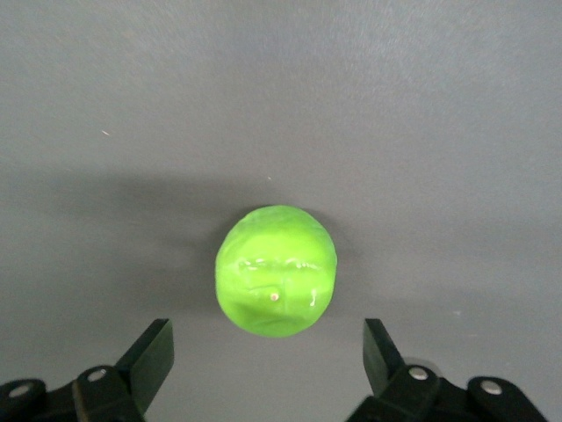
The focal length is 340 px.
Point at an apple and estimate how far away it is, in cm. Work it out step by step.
Pixel: (277, 271)
Endpoints: (215, 267), (336, 274)
Size in the image = √((336 - 215)² + (274 - 267)²) = 121 px
True size ≈ 7.0 cm
Distance from the camera = focal length · true size / size in the image = 340 · 7.0 / 121 = 19.7 cm
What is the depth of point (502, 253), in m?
0.252
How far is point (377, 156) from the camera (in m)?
0.233
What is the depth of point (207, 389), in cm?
28.1
